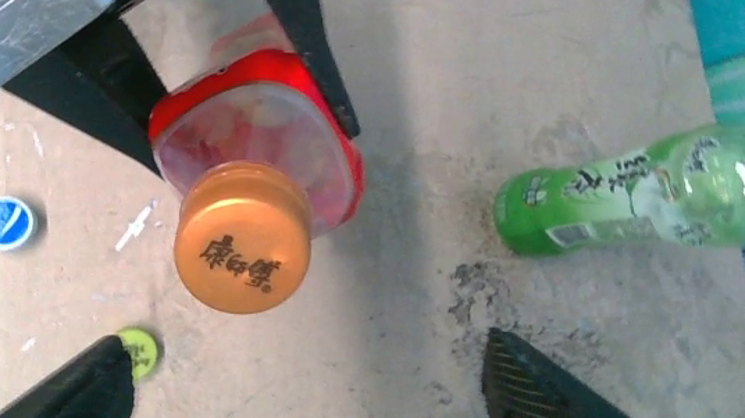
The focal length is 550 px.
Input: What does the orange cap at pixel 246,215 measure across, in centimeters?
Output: Roughly 2.8 cm.
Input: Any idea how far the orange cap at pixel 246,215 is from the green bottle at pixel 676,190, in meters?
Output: Roughly 0.273 m.
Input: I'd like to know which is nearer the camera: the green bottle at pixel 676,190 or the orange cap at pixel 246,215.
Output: The orange cap.
